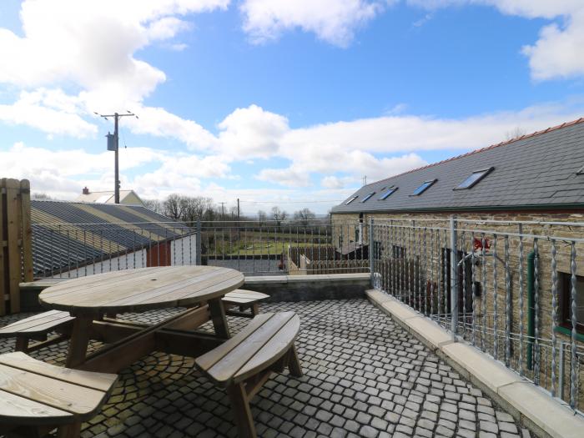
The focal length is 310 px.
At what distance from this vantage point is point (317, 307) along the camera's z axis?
4410 millimetres

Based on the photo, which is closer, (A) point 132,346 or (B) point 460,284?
(A) point 132,346

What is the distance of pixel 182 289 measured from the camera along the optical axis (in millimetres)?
2318

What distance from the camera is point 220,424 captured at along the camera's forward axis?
6.34 feet

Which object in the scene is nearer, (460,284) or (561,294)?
(561,294)

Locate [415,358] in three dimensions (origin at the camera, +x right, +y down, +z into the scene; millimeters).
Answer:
(1097, 1234, 2789)

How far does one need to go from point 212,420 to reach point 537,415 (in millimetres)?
1918

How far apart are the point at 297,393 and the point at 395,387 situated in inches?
28.6

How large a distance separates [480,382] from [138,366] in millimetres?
2704

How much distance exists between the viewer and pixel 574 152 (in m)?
8.39

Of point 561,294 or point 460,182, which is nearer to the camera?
point 561,294

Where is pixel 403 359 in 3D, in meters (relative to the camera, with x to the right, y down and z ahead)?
(0.98, 1.23, 2.77)

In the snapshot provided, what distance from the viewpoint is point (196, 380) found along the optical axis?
2.46 m

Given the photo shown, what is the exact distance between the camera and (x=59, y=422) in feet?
4.27

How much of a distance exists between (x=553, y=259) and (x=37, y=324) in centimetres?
373

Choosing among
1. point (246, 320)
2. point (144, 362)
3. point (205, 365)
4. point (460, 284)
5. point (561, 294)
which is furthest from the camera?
point (460, 284)

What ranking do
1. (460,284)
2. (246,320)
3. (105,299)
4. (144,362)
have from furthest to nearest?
1. (460,284)
2. (246,320)
3. (144,362)
4. (105,299)

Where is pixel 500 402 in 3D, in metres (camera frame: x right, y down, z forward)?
(1.36, 1.20, 2.06)

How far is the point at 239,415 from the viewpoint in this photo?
172cm

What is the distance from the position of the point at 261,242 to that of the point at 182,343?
125 inches

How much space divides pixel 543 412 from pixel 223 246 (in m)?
3.90

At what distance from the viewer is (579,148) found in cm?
834

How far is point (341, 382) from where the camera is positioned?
238cm
